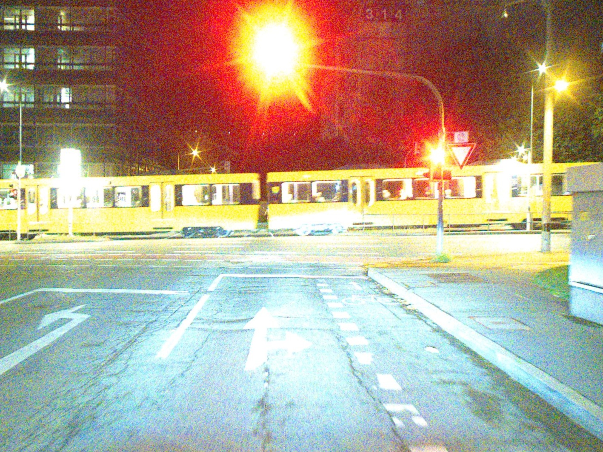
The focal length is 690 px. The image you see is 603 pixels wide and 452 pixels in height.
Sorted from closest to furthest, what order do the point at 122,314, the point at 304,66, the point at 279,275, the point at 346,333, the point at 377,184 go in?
the point at 346,333
the point at 122,314
the point at 279,275
the point at 304,66
the point at 377,184

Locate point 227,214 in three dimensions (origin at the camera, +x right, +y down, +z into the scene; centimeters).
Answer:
(-409, -64, 3820)

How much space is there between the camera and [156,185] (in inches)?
1513

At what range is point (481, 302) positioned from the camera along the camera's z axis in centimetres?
1028

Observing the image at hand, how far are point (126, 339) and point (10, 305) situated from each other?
10.9 ft

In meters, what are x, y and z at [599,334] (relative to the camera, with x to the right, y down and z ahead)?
(3.30, 1.15, 7.69)

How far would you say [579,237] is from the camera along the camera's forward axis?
9.15m

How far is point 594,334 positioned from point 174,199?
107 ft

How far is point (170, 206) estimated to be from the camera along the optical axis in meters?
38.4

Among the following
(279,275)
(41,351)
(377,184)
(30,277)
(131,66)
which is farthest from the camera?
(131,66)

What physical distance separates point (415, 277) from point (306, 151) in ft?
193

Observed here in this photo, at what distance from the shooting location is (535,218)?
36.5 metres

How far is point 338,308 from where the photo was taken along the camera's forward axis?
10.6 metres

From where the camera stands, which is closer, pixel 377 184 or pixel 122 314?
pixel 122 314

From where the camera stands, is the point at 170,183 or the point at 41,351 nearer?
the point at 41,351

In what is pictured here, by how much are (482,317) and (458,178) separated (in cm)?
3177

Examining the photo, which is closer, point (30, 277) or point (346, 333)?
point (346, 333)

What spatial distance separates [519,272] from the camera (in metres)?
14.6

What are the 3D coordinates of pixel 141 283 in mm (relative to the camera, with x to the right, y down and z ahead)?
(-3202, 1094, 13698)

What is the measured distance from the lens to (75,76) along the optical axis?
69.6 meters

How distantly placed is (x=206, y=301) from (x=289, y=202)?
27077mm

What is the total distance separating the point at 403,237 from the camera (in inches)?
1308

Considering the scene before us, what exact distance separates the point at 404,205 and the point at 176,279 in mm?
24458
